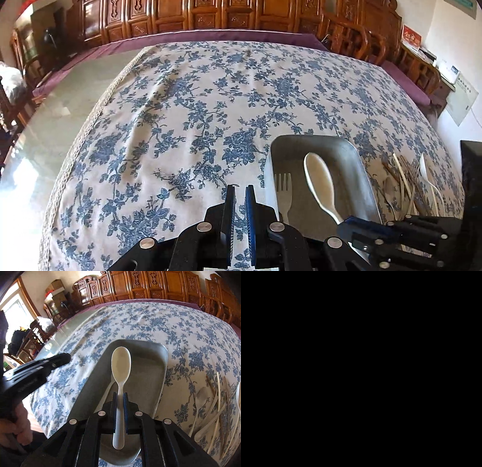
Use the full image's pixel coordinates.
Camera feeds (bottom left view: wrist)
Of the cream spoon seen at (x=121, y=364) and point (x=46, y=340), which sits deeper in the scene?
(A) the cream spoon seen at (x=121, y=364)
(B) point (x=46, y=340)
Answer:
(B)
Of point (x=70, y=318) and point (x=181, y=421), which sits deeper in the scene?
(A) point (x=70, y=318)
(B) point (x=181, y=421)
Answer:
(A)
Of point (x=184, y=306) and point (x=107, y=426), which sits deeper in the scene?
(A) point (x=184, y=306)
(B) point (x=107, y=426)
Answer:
(A)
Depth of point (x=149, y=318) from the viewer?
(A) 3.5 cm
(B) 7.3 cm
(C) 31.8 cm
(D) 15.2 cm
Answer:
(C)
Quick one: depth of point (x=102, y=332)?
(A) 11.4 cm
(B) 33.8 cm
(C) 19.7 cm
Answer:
(B)
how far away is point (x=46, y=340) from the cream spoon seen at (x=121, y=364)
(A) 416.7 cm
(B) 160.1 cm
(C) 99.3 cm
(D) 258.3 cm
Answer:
(B)
